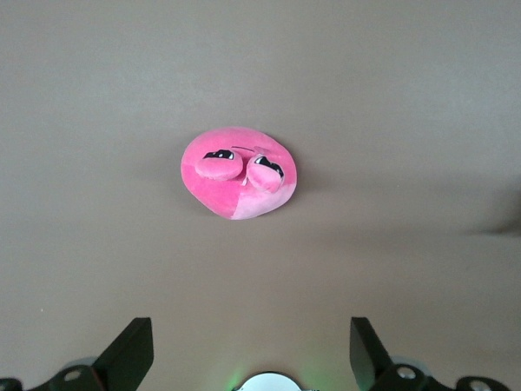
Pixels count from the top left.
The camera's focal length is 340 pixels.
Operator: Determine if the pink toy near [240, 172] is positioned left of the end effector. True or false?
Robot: true
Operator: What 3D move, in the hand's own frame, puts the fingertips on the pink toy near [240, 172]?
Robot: left by 1.3 inches, up by 3.5 inches, forward by 11.3 inches
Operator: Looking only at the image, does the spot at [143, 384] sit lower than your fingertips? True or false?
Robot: true
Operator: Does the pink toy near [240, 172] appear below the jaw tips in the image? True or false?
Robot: false
